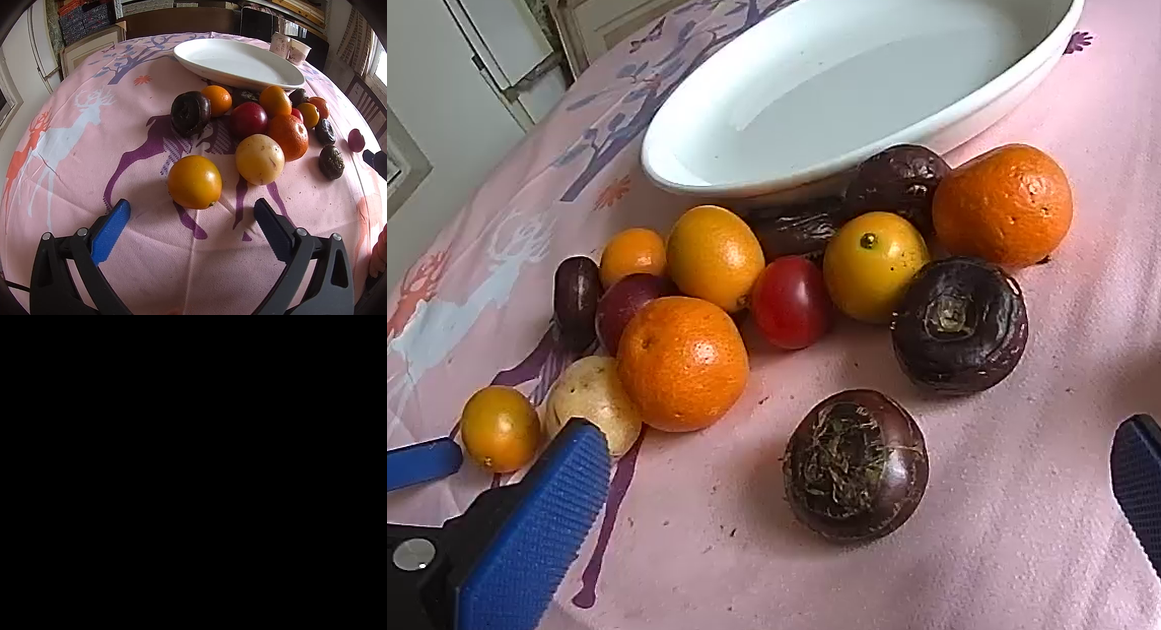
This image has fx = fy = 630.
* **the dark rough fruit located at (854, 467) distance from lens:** 152 mm.
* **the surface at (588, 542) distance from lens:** 208 mm.
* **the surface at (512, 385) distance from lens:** 310 mm.
